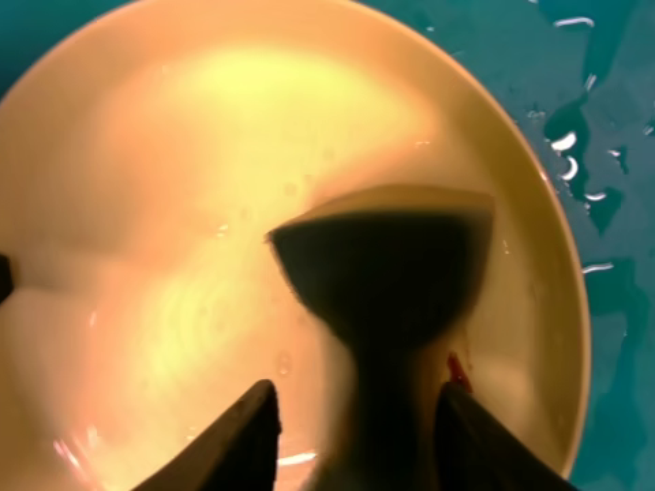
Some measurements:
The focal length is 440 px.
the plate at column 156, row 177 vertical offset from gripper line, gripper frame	3.2 cm up
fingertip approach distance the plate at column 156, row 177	6.4 cm
